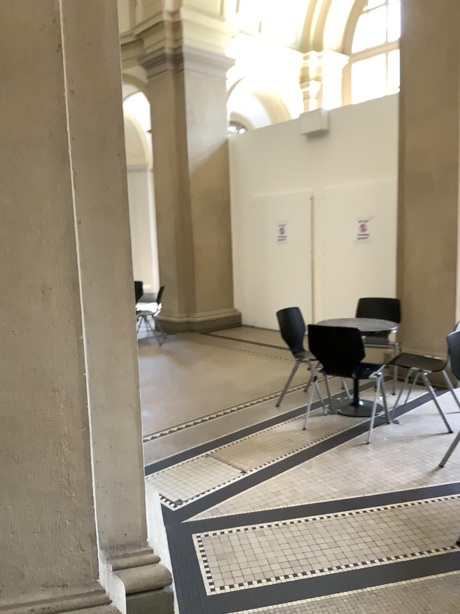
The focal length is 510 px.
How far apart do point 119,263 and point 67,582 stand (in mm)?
1109

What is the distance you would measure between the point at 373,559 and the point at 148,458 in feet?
5.39

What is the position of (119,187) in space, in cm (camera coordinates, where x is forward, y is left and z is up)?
(181, 39, 42)

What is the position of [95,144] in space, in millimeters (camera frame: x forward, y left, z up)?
(1777, 467, 557)

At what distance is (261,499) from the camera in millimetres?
2826

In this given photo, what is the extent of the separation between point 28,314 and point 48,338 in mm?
96

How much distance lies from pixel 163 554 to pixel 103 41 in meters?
2.11

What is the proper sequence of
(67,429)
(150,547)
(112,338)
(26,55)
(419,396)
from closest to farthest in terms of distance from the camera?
(26,55)
(67,429)
(112,338)
(150,547)
(419,396)

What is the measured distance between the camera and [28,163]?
1.57 meters

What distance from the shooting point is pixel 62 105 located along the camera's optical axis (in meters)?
1.57

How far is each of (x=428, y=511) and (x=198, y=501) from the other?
3.98ft

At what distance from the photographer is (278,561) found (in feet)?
7.50

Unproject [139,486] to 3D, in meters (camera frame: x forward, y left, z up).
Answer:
(1.95, 0.35, -0.69)

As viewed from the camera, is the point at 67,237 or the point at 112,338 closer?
the point at 67,237

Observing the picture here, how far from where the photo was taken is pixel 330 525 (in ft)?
8.37

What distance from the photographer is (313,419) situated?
4023mm

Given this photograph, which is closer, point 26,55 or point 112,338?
point 26,55

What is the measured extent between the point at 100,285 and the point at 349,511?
1.77 metres

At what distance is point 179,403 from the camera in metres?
4.52

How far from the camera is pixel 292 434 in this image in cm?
376

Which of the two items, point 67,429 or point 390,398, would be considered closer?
point 67,429

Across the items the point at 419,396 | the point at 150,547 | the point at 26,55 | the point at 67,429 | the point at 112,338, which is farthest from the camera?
the point at 419,396

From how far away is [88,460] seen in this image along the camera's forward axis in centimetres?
174
